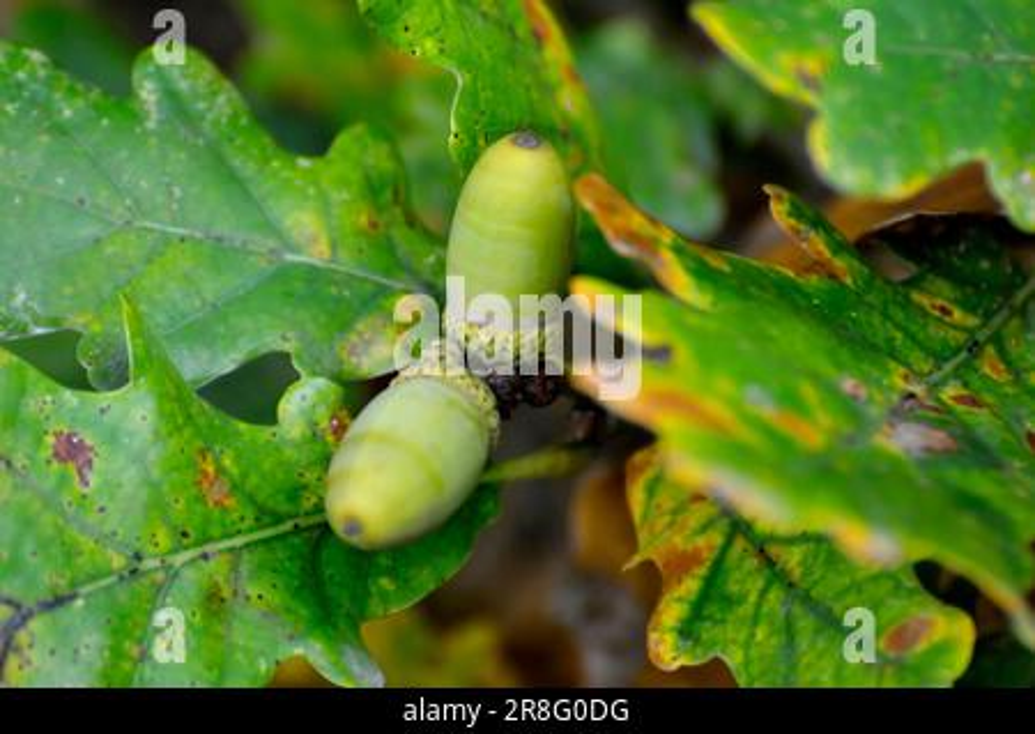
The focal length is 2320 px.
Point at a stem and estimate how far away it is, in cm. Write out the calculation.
Position in the image: (541, 463)
Endpoints: (484, 477), (592, 454)
Span in pixels = sqrt((592 - 484)^2 + (477 - 454)^2) = 110 px
Real span ≈ 1.4 cm
Depth = focal length * real span / span in pixels = 2320 * 1.4 / 110 = 29.5 cm
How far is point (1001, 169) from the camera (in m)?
0.257
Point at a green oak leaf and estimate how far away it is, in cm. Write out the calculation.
Position in the image: (785, 601)
Endpoints: (642, 546), (960, 670)
Span in pixels = sqrt((960 - 642)^2 + (670 - 546)^2) = 341 px
Real span ≈ 4.0 cm
Depth = focal length * real span / span in pixels = 2320 * 4.0 / 341 = 27.2 cm
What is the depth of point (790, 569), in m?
0.273
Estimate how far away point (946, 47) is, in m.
0.260
